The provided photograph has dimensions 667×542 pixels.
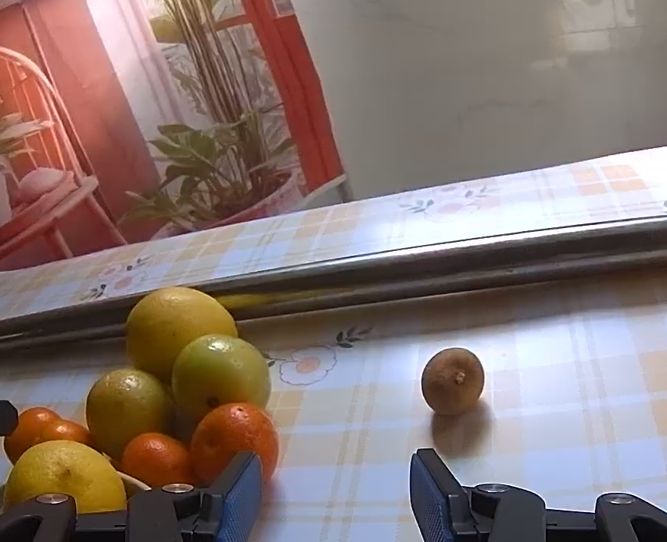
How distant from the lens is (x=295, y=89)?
113.7 centimetres

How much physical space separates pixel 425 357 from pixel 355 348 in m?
0.040

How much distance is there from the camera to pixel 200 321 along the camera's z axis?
29.2 centimetres

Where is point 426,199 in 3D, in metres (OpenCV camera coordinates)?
(0.069, -0.054, 0.424)

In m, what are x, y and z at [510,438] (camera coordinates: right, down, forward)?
(0.072, 0.067, 0.219)

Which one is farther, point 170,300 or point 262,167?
point 262,167

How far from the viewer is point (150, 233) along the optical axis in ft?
3.497

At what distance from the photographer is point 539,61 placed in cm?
123.5

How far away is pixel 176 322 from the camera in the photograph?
0.285m

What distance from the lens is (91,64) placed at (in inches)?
35.55

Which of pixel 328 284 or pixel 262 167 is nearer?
pixel 328 284

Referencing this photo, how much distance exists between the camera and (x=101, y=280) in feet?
1.567

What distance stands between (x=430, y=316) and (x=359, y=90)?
1.135 m

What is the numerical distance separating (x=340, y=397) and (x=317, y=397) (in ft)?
0.041

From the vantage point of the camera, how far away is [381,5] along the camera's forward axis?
4.010 ft

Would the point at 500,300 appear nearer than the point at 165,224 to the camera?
Yes

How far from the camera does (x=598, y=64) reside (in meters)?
1.206

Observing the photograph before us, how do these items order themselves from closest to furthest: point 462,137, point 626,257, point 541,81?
point 626,257
point 541,81
point 462,137

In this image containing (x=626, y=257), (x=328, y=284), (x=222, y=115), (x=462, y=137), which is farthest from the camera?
(x=462, y=137)

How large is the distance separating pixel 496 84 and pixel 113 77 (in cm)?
85.4

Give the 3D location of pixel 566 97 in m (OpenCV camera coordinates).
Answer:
(0.559, -0.429, 1.267)

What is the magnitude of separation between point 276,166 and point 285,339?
88.1 cm

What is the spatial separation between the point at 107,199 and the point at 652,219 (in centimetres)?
93.8
